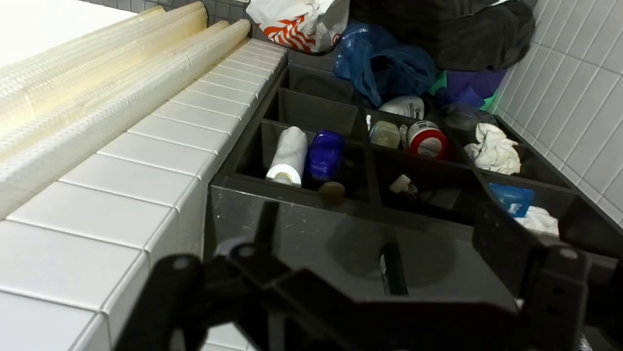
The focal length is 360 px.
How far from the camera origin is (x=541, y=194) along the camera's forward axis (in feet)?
2.705

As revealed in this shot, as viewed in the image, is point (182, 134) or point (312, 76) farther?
point (312, 76)

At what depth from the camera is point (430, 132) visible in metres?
0.961

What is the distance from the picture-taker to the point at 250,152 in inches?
27.87

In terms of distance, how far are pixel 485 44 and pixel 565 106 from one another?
361 mm

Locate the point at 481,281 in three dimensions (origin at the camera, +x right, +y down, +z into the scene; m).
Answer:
(0.280, 0.175, 0.590)

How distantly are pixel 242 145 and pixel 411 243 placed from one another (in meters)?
0.345

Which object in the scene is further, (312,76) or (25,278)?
(312,76)

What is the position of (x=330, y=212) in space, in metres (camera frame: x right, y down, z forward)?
(0.027, 0.056, 0.538)

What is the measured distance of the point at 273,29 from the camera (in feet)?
4.020

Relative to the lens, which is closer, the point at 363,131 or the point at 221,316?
the point at 221,316

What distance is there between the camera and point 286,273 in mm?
97

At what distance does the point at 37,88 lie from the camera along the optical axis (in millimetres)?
555

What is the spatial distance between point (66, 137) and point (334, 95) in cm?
86.0

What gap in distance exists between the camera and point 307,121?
1.060 m

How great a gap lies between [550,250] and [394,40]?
117.0 cm

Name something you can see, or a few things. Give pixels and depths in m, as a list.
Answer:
- blue plastic bag [384,73]: 1.133 m
- red-and-white tub [429,141]: 0.958 m

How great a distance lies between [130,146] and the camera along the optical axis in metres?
0.523
